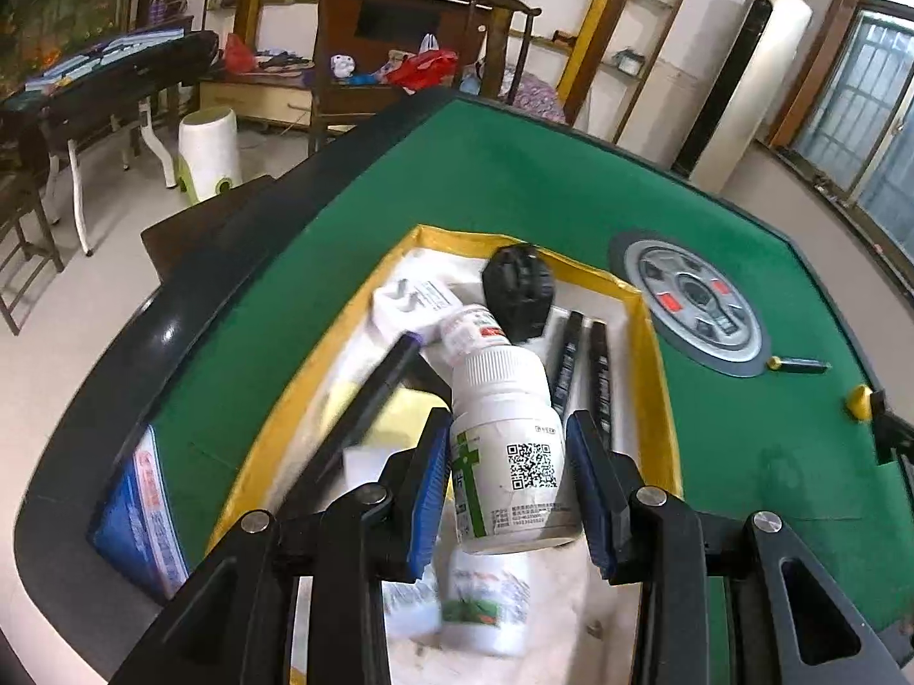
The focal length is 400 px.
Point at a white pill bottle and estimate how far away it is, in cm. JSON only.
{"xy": [512, 474], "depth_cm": 9.2}
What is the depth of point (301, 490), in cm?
13.9
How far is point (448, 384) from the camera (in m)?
0.222
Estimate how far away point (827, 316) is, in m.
0.551
